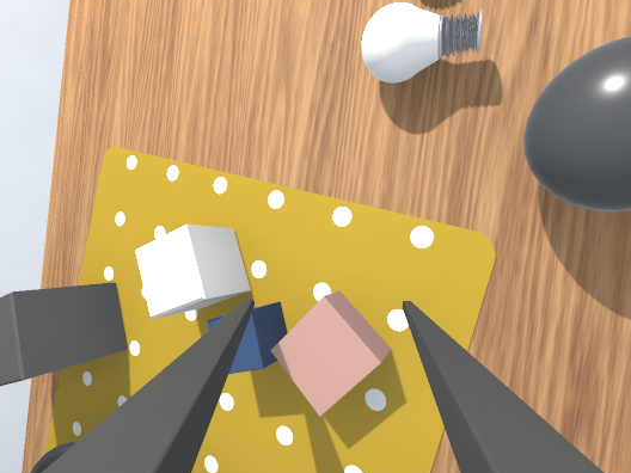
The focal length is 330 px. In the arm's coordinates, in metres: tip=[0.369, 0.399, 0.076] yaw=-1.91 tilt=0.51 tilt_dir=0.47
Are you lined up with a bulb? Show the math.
Bulb: pixel (414, 40)
Going straight down, the gripper lands at: (340, 297)
Error right in the picture: about 0.042 m
Error up in the picture: about 0.119 m
Picture right, in the arm's axes = (cos(yaw), sin(yaw)) = (cos(-1.91), sin(-1.91)) = (-0.333, -0.943)
Picture up, in the arm's axes = (-sin(yaw), cos(yaw)) = (0.943, -0.333)
Move = error right * picture right + error up * picture up = 0.042 * (-0.333, -0.943) + 0.119 * (0.943, -0.333) = (0.098, -0.079) m
Goal = tip + move = (0.369, 0.399) + (0.098, -0.079) = (0.467, 0.320) m
Distance to move = sqrt(0.098^2 + (-0.079)^2) = 0.126 m
Lined up (within 0.02 m)? 0.126 >= 0.02, so no
